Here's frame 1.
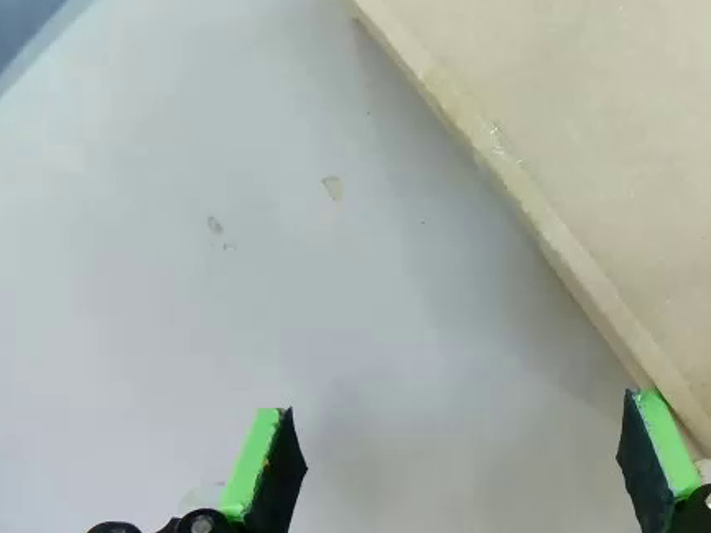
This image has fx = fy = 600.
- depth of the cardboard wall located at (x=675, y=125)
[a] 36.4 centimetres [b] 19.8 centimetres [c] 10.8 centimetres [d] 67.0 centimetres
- [c] 10.8 centimetres
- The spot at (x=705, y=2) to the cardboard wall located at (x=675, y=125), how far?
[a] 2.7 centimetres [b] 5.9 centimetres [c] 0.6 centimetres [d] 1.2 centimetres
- [a] 2.7 centimetres
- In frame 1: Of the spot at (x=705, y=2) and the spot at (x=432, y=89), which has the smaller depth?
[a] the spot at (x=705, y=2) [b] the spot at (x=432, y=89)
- [a] the spot at (x=705, y=2)
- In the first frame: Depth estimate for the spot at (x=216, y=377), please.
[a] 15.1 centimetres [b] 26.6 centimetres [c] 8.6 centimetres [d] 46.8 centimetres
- [b] 26.6 centimetres
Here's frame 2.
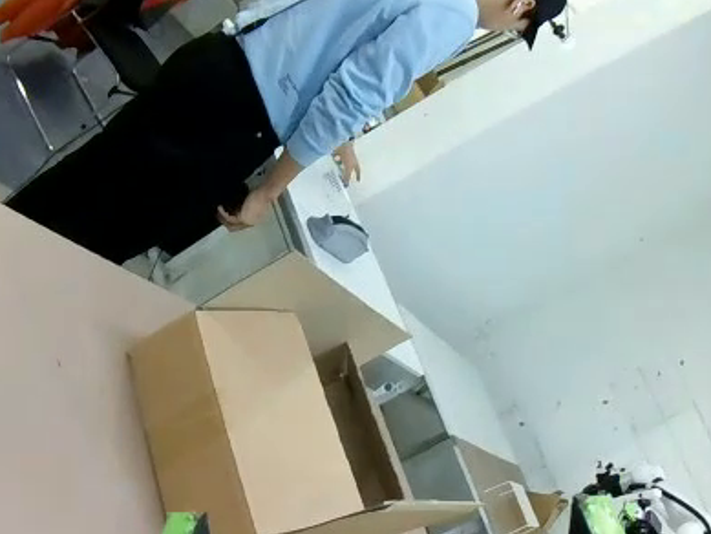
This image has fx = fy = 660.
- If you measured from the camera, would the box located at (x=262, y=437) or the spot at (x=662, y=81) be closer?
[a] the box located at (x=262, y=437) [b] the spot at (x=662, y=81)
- [a] the box located at (x=262, y=437)
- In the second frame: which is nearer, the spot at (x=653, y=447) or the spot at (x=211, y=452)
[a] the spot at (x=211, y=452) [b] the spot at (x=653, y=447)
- [a] the spot at (x=211, y=452)
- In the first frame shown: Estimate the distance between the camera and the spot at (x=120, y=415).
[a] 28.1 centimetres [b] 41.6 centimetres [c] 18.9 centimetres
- [a] 28.1 centimetres
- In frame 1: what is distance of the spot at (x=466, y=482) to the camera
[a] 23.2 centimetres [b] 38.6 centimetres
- [a] 23.2 centimetres
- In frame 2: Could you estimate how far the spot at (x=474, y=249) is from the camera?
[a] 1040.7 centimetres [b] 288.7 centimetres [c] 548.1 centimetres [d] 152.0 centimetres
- [b] 288.7 centimetres
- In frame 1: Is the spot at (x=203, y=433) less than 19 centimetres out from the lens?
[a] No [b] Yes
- [a] No
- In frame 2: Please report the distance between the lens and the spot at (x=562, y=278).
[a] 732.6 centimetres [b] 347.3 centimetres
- [b] 347.3 centimetres
